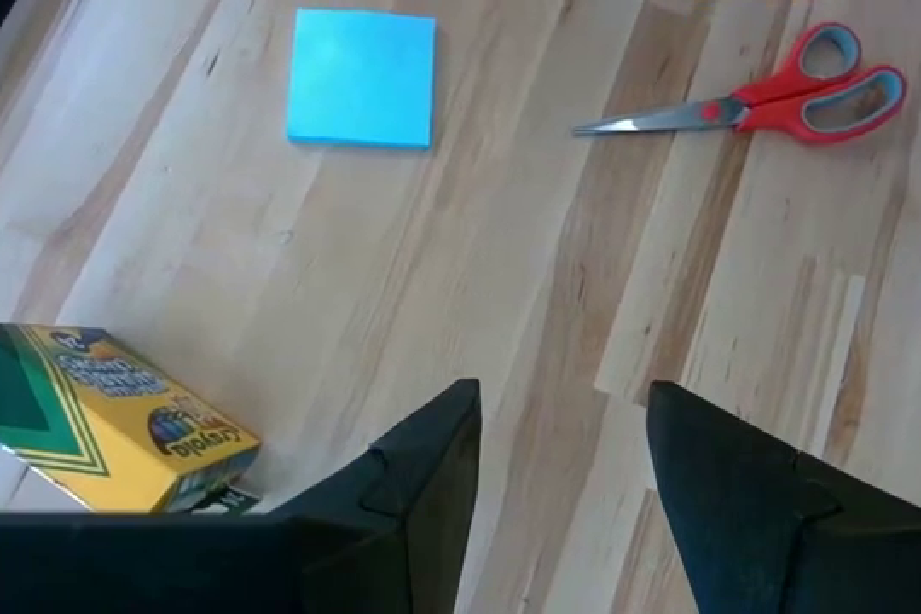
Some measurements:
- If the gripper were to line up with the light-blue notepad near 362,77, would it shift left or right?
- left
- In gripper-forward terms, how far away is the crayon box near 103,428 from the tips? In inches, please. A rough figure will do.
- 3 inches
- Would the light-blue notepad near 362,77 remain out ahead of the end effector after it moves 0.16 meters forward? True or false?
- true
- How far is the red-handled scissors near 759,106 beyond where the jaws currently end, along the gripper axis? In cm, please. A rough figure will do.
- 25 centimeters
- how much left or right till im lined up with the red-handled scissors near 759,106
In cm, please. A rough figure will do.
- 13 centimeters right
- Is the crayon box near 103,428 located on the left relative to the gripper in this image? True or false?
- true
